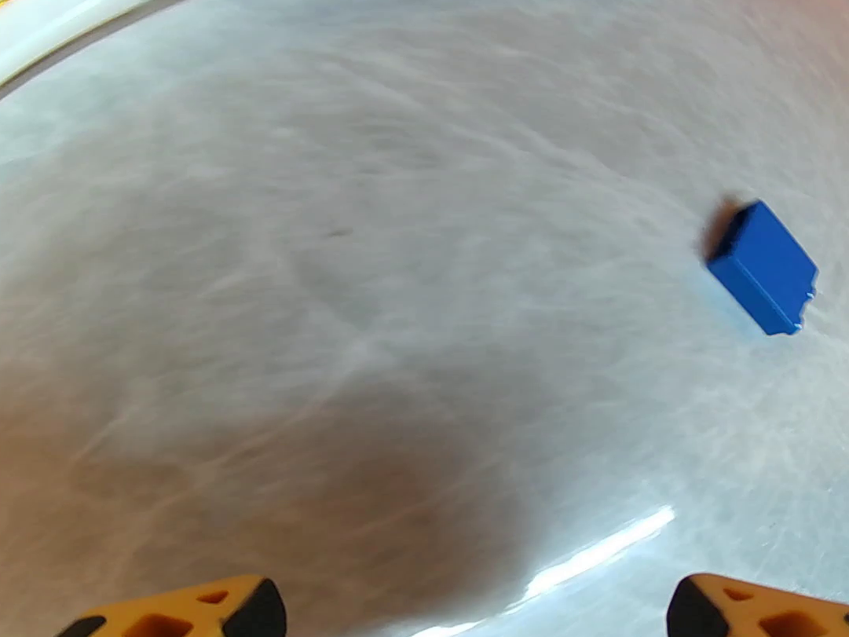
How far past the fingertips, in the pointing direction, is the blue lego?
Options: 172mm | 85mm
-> 85mm
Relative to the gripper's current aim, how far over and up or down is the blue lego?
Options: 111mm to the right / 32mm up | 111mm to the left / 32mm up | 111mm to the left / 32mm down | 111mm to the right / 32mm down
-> 111mm to the right / 32mm up
